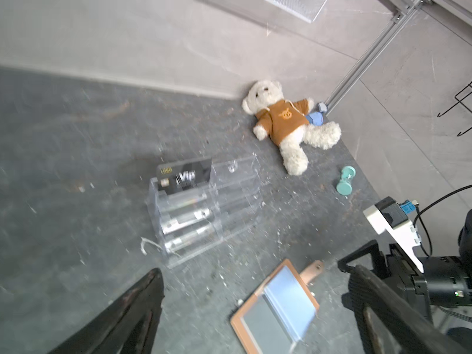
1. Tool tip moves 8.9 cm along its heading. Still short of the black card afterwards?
yes
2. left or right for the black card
left
